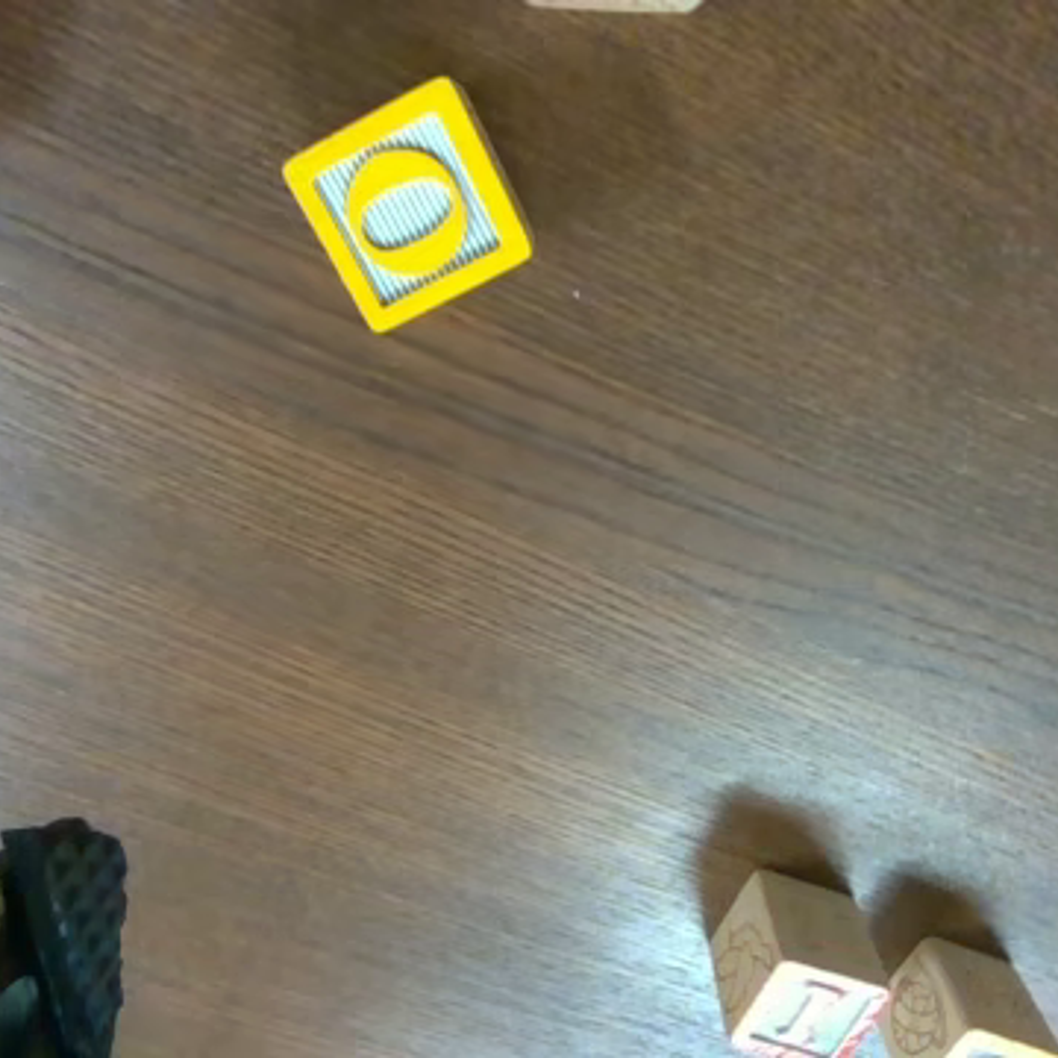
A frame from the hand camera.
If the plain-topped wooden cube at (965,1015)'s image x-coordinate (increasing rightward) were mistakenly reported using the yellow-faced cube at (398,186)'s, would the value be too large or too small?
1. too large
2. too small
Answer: 2.
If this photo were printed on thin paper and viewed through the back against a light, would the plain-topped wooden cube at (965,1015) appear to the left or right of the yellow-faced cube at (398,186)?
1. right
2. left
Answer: 2.
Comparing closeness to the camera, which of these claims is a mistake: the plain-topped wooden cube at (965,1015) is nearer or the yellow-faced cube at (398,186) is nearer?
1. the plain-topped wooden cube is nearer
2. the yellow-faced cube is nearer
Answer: 1.
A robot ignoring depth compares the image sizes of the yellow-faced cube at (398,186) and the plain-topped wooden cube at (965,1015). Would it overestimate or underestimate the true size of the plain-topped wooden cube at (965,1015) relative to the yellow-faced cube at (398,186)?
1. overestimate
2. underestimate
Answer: 2.
